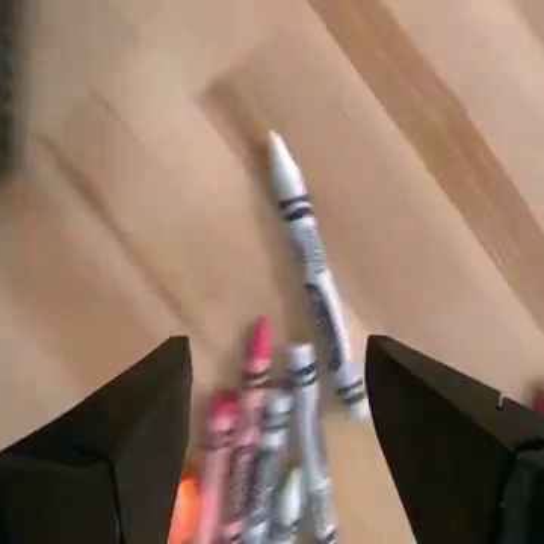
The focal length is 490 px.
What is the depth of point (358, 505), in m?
0.169
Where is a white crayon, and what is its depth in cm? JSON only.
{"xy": [292, 493], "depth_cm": 16.8}
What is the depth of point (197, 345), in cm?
16.2
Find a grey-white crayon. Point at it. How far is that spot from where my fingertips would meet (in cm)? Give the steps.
Where the fingertips would meet: at (286, 354), depth ≈ 10.9 cm
Grey-white crayon: at (284, 171), depth ≈ 14.7 cm
Forward = object depth - fingertip depth = 14.7 - 10.9 = 3.8 cm
Right of the fingertips ≈ 0.3 cm
Down from the fingertips ≈ -4.8 cm
Straight-line distance = √(forward² + right² + down²) = √(3.8² + 0.3² + (-4.8)²) = 6.1 cm
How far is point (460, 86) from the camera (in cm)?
14.2
